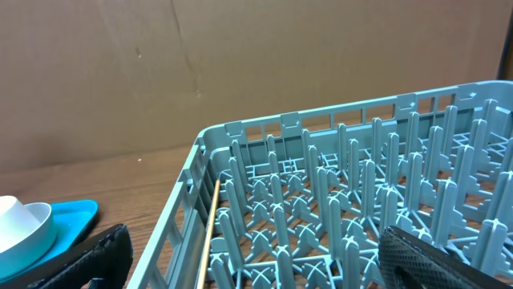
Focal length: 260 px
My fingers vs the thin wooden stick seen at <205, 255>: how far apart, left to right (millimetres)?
56 left
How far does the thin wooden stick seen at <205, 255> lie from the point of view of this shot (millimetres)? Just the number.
294
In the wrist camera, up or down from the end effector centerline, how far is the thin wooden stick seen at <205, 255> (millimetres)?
167 down
